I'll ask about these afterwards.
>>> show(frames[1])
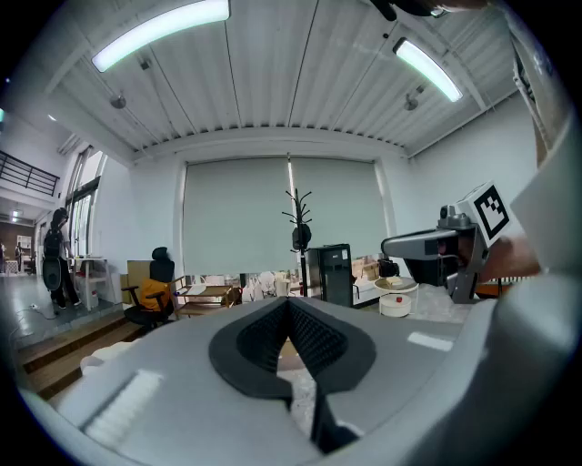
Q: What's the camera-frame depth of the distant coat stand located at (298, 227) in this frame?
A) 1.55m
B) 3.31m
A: A
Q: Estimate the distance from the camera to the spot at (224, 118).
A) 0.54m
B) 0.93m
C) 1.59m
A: C
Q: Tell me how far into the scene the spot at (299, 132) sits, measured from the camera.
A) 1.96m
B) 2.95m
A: A
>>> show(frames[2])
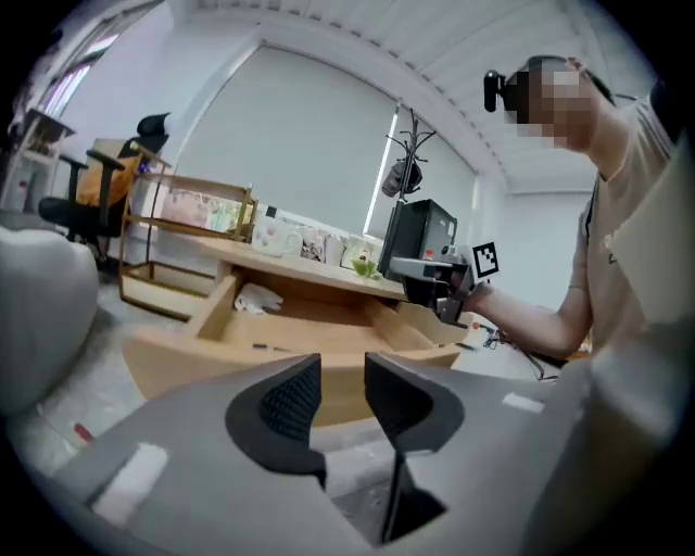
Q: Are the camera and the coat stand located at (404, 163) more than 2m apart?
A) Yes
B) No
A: B
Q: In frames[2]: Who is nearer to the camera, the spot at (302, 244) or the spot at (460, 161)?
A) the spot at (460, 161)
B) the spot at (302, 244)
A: B
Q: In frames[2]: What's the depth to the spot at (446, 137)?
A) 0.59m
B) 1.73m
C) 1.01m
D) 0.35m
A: B
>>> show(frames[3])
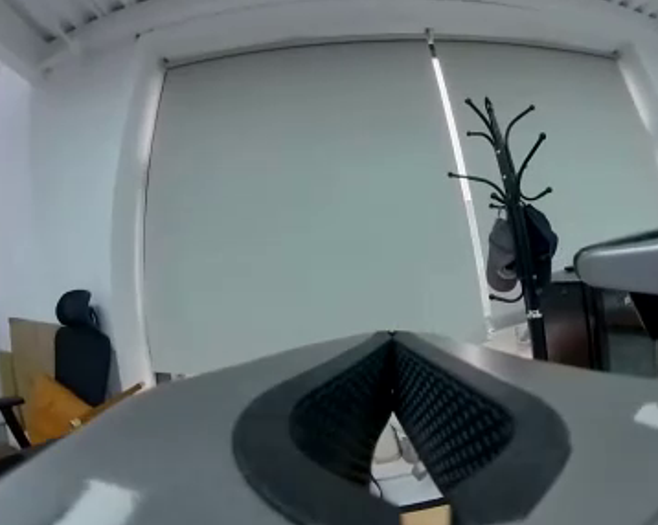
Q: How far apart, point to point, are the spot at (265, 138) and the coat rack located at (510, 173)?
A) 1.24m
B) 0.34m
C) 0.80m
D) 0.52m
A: A
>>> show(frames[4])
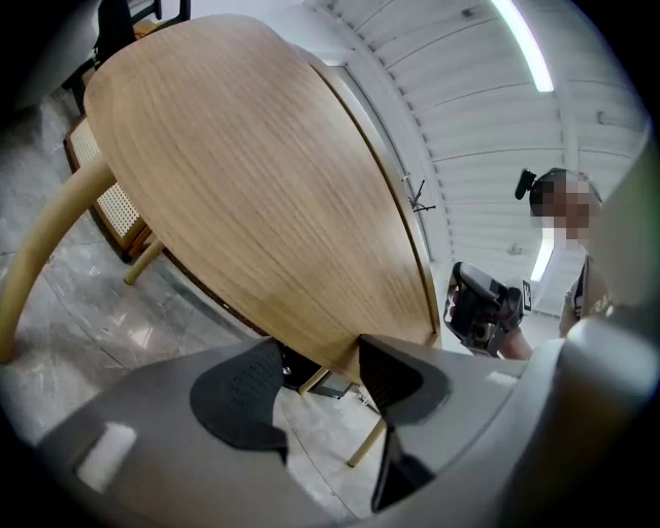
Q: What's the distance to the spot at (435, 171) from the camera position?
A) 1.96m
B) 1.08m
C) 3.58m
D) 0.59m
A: A
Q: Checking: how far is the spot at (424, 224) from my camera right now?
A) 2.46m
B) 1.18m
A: A
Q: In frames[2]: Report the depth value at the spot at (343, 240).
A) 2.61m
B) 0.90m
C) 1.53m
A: C
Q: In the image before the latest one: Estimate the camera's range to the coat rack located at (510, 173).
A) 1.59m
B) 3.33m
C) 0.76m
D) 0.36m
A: C
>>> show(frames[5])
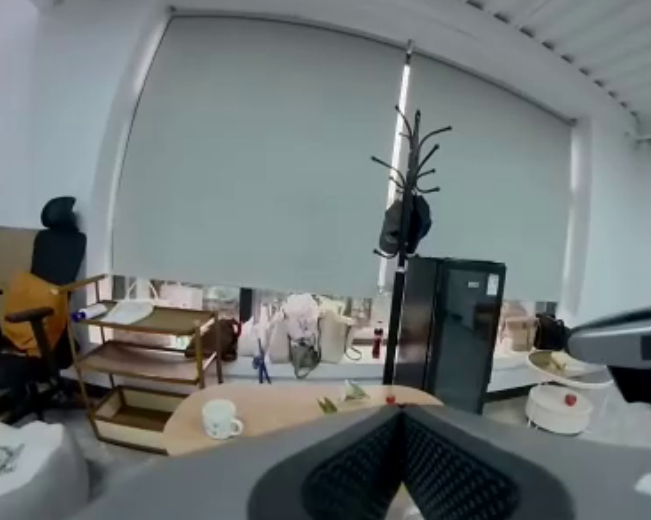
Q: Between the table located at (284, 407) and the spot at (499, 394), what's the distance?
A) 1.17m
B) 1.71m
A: B
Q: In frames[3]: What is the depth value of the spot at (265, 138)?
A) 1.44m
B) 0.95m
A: A
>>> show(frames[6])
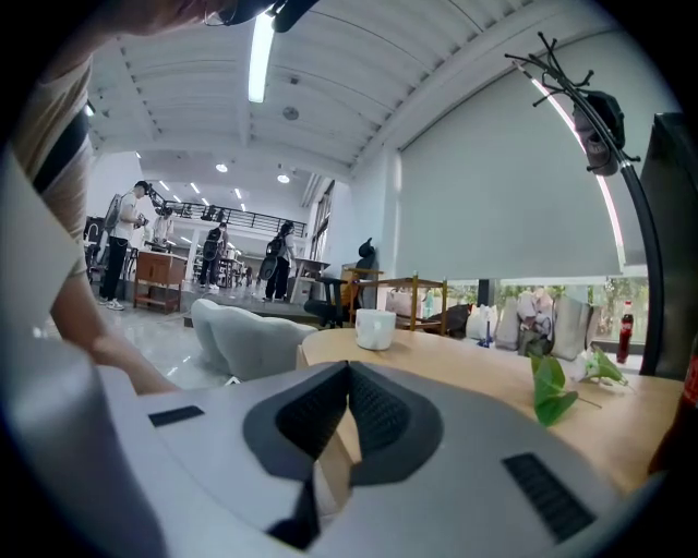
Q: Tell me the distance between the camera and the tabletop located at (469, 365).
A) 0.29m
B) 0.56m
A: A
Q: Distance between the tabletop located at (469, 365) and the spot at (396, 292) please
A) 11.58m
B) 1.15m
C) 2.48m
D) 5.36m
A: B
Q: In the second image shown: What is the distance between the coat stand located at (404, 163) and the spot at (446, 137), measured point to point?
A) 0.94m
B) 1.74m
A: B
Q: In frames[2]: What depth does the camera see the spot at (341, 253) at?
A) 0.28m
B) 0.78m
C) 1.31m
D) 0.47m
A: C
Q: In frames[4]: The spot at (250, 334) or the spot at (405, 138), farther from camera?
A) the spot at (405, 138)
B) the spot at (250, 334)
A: A
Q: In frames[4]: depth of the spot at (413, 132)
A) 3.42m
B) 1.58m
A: B
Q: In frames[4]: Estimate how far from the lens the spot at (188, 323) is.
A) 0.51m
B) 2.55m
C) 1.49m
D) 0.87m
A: A
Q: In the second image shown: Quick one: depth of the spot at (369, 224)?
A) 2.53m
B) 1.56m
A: B
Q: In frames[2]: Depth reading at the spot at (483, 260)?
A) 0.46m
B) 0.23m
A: B
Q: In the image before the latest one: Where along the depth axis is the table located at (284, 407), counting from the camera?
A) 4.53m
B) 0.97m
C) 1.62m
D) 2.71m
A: B
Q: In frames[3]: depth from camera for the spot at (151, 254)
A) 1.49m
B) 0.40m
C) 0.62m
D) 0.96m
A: A
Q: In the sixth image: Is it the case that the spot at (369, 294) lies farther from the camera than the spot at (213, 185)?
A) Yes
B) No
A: B
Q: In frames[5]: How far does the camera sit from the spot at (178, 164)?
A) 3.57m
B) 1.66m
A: B
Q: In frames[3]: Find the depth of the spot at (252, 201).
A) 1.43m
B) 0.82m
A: A
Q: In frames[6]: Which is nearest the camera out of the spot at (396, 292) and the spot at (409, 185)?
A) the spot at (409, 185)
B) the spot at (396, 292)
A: B
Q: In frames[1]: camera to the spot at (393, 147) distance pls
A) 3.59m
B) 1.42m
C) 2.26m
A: C
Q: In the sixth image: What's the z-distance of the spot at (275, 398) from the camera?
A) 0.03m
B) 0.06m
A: B
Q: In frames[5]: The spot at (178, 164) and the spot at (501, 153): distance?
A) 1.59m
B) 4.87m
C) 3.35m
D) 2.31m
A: D
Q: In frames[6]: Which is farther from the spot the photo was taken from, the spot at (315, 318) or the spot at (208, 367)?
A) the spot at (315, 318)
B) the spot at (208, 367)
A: A
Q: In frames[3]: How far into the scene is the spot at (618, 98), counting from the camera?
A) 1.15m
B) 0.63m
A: A
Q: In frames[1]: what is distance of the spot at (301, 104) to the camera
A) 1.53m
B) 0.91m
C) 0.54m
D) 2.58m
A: A
